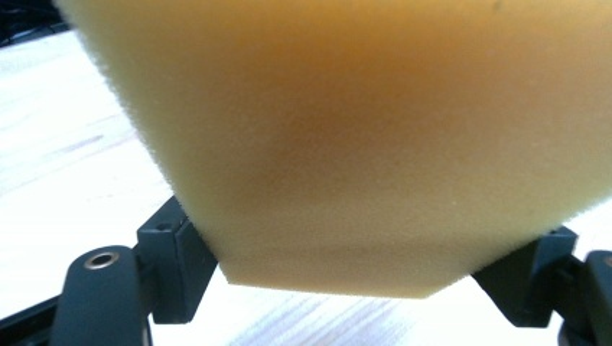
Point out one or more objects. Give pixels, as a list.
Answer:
- yellow foam (360, 144)

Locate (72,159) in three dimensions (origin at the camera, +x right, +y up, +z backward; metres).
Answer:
(-0.182, 0.011, -0.242)

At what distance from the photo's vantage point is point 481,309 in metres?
0.19

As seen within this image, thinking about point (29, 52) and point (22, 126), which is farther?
point (29, 52)

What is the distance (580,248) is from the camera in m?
0.21

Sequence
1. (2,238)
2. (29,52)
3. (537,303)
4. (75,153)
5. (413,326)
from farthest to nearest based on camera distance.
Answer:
(29,52) > (75,153) > (2,238) > (413,326) > (537,303)

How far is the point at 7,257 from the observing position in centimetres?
19.8

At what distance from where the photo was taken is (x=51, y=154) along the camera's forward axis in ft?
0.80

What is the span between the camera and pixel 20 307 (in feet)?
0.59

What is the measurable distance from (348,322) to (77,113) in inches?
10.97

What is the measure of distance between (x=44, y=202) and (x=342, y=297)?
21.8 centimetres

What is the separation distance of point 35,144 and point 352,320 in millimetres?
277

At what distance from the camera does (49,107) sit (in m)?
0.27

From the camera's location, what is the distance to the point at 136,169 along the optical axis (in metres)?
0.24

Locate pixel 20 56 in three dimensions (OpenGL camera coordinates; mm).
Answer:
(-286, 117, -313)

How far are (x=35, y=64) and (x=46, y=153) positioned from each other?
0.420 feet

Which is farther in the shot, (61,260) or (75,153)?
(75,153)

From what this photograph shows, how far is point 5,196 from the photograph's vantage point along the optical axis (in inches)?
8.75
